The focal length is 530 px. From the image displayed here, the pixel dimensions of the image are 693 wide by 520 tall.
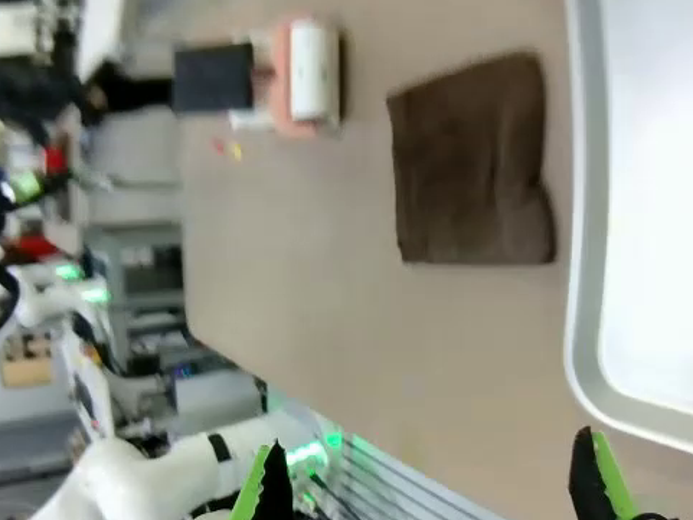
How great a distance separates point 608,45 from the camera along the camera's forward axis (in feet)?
1.035

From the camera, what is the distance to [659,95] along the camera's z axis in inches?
11.51

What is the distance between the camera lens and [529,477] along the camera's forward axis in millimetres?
388

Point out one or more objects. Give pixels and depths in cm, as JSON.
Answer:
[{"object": "table", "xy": [347, 355], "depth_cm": 57.0}]

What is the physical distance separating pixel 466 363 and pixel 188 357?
80.04 inches

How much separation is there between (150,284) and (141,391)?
48.3 cm

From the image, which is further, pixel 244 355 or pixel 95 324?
pixel 95 324

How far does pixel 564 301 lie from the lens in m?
0.362

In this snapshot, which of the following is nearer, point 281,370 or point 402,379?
point 402,379

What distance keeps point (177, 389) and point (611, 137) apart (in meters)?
2.153

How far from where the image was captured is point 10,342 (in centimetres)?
256.1

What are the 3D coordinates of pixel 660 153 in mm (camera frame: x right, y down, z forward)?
(204, -72, 297)

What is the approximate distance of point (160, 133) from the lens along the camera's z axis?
11.479 feet

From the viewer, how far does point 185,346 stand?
2311 mm

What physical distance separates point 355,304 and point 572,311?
0.269 meters

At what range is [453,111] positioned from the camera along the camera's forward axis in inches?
16.63

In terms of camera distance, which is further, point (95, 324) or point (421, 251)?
point (95, 324)

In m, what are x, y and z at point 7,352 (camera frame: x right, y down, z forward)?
(-1.946, 0.502, 2.556)
